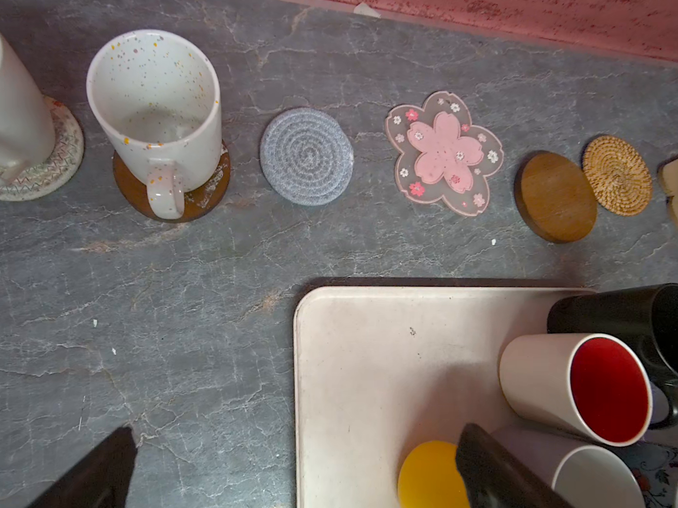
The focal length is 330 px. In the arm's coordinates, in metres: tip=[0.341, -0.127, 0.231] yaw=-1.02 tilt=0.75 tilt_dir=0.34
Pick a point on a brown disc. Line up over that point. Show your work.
Brown disc: pixel (208, 195)
Going straight down, the gripper lands at: (251, 379)
Gap right in the picture ≈ -0.048 m
Gap up in the picture ≈ 0.163 m
Picture right, in the arm's axes = (cos(yaw), sin(yaw)) = (cos(-1.02), sin(-1.02)) = (0.523, -0.852)
Picture up, in the arm's axes = (-sin(yaw), cos(yaw)) = (0.852, 0.523)
Move = gap right × picture right + gap up × picture up = -0.048 × (0.523, -0.852) + 0.163 × (0.852, 0.523) = (0.114, 0.126) m
New position = tip + move = (0.341, -0.127) + (0.114, 0.126) = (0.455, -0.001) m
Distance to move = √(0.114² + 0.126²) = 0.170 m
Lined up before the move (within 0.02 m)? 0.170 ≥ 0.02, so no
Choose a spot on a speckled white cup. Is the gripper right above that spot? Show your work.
Speckled white cup: pixel (156, 104)
Going straight down, the gripper lands at: (251, 379)
Gap right in the picture ≈ -0.097 m
Gap up in the picture ≈ 0.232 m
Picture right, in the arm's axes = (cos(yaw), sin(yaw)) = (cos(-1.02), sin(-1.02)) = (0.523, -0.852)
Picture up, in the arm's axes = (-sin(yaw), cos(yaw)) = (0.852, 0.523)
Move = gap right × picture right + gap up × picture up = -0.097 × (0.523, -0.852) + 0.232 × (0.852, 0.523) = (0.147, 0.204) m
New position = tip + move = (0.341, -0.127) + (0.147, 0.204) = (0.488, 0.077) m
Distance to move = √(0.147² + 0.204²) = 0.251 m
Lined up (within 0.02 m)? 0.251 ≥ 0.02, so no
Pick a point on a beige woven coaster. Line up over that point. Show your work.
Beige woven coaster: pixel (62, 163)
Going straight down, the gripper lands at: (251, 379)
Gap right in the picture ≈ -0.183 m
Gap up in the picture ≈ 0.185 m
Picture right, in the arm's axes = (cos(yaw), sin(yaw)) = (cos(-1.02), sin(-1.02)) = (0.523, -0.852)
Picture up, in the arm's axes = (-sin(yaw), cos(yaw)) = (0.852, 0.523)
Move = gap right × picture right + gap up × picture up = -0.183 × (0.523, -0.852) + 0.185 × (0.852, 0.523) = (0.062, 0.253) m
New position = tip + move = (0.341, -0.127) + (0.062, 0.253) = (0.403, 0.126) m
Distance to move = √(0.062² + 0.253²) = 0.260 m
Lined up before the move (within 0.02 m)? 0.260 ≥ 0.02, so no
